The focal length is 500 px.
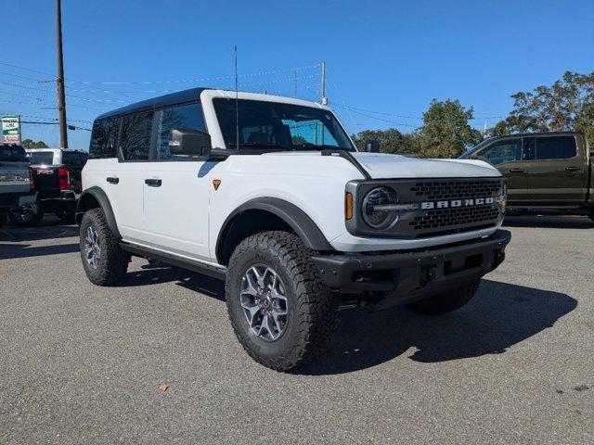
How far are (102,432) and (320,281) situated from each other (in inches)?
55.3

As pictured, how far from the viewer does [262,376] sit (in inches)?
125

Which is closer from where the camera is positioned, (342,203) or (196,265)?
(342,203)

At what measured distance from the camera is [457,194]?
3.29 m

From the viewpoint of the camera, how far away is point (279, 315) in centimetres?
319

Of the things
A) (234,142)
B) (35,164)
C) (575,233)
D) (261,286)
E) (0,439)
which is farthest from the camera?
(35,164)

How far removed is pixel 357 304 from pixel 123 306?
8.66ft

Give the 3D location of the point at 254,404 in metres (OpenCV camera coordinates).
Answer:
(-0.24, 1.03, 2.81)

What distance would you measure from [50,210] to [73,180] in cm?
95

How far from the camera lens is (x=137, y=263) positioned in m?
6.85

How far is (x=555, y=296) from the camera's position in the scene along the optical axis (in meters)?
5.11

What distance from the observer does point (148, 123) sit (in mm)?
4789

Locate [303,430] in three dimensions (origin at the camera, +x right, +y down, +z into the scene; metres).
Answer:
(0.03, 1.07, 2.55)

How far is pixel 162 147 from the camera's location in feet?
14.9

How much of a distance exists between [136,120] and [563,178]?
29.4 ft

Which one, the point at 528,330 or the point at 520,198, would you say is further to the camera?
the point at 520,198

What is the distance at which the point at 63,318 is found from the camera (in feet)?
14.4

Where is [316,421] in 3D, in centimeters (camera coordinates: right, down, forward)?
(10, 105, 263)

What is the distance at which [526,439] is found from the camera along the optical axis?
8.05ft

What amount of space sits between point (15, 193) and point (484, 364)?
9.45 metres

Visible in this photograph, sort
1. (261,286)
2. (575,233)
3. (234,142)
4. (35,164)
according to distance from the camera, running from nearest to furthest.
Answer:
(261,286) < (234,142) < (575,233) < (35,164)

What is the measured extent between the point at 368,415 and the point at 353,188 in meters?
1.24

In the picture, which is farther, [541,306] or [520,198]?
[520,198]
